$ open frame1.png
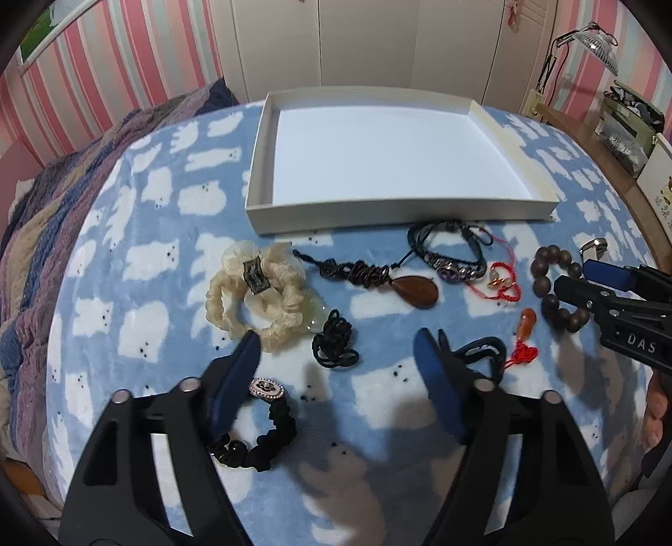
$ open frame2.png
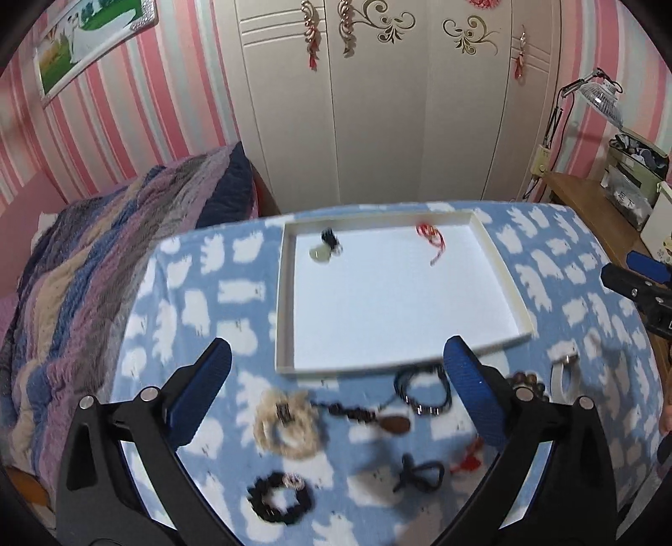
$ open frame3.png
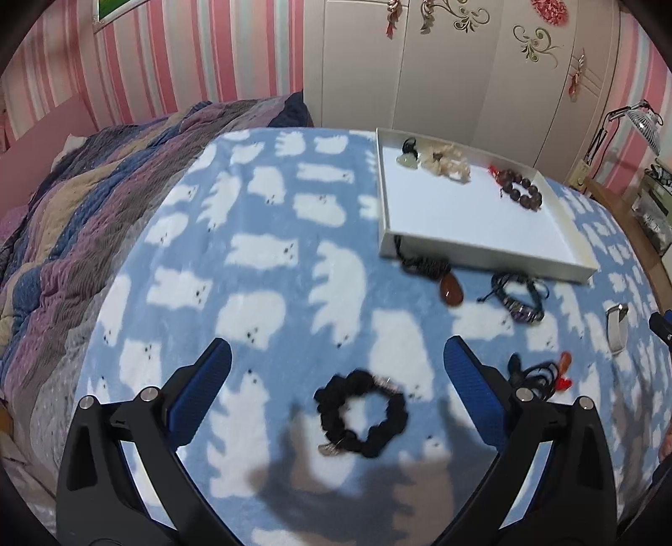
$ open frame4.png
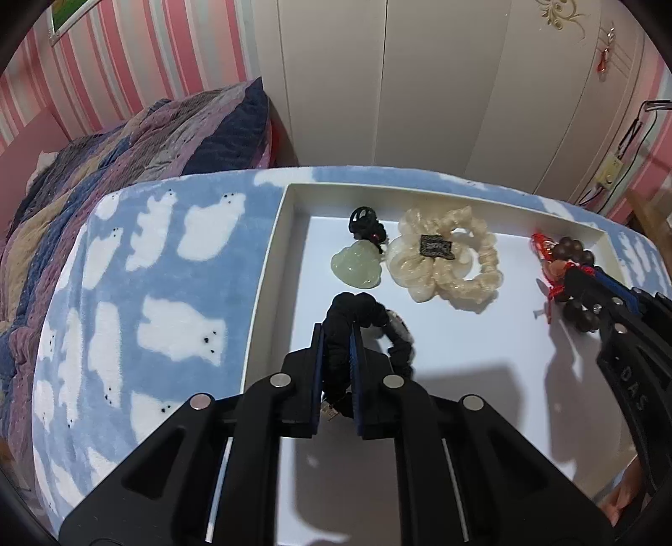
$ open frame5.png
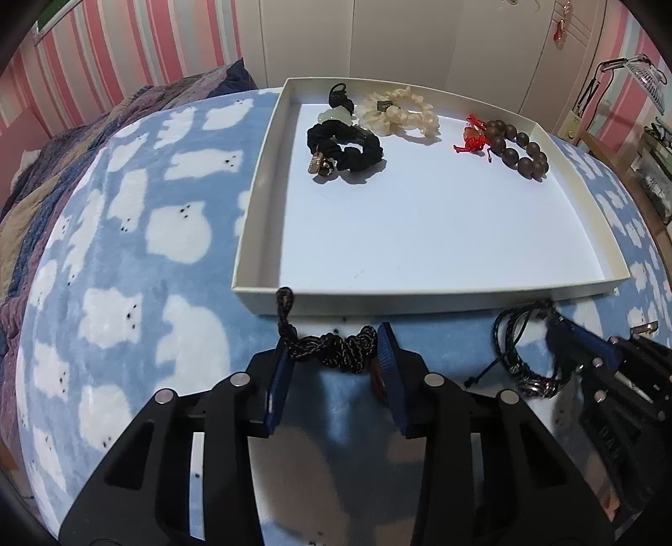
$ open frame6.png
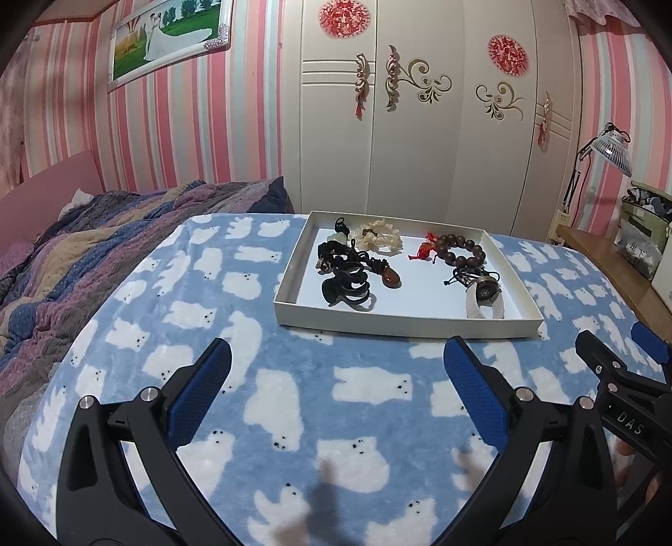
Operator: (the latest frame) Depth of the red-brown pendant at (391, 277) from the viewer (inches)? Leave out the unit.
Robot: 13.5
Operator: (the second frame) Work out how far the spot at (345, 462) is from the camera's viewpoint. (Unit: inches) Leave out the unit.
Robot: 8.7
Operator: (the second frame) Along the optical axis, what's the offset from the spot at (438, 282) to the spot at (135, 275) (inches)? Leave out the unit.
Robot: 12.5
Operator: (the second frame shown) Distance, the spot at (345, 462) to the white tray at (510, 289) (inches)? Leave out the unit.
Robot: 12.6
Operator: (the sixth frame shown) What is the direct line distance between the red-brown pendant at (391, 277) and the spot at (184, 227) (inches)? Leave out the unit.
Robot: 16.5
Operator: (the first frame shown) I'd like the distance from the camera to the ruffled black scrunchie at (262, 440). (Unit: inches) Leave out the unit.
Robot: 5.1
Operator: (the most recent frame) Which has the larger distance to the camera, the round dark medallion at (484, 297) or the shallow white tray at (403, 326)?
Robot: round dark medallion
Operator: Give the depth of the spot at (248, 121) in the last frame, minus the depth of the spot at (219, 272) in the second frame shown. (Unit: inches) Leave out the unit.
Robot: 44.2
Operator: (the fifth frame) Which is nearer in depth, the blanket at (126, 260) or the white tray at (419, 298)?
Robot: white tray
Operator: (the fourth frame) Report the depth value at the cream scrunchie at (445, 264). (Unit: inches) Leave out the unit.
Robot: 5.9
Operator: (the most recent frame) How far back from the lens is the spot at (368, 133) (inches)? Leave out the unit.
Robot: 39.7
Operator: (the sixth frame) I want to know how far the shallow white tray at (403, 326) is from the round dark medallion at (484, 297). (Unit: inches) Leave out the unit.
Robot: 5.7
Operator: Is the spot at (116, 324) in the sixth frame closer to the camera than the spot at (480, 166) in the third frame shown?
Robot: Yep
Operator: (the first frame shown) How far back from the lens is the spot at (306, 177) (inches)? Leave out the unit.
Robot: 9.9
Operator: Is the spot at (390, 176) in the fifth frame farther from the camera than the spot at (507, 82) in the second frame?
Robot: Nope
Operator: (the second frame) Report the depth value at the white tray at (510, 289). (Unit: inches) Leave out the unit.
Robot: 12.6
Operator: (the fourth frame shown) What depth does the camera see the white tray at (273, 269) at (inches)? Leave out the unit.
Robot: 5.8
